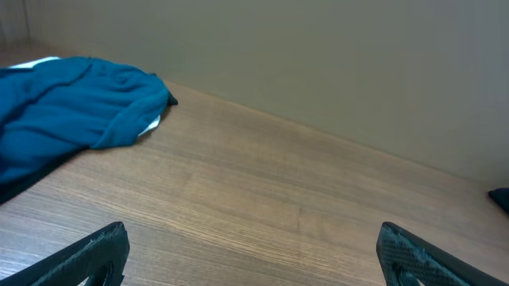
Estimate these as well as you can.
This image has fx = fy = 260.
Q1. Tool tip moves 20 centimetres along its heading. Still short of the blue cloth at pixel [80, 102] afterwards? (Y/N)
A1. Y.

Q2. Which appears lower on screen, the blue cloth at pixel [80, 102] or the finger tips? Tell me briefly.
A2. In the image, the finger tips appear lower than the blue cloth at pixel [80, 102].

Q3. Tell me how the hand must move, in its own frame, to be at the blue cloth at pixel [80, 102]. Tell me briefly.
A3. Move 25.1 centimetres left, 3.7 centimetres down and 28.3 centimetres forward.

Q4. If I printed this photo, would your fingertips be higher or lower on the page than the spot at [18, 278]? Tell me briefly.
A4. The fingertips are higher in the photo.

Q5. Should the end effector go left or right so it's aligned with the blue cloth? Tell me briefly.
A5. Easy: left.

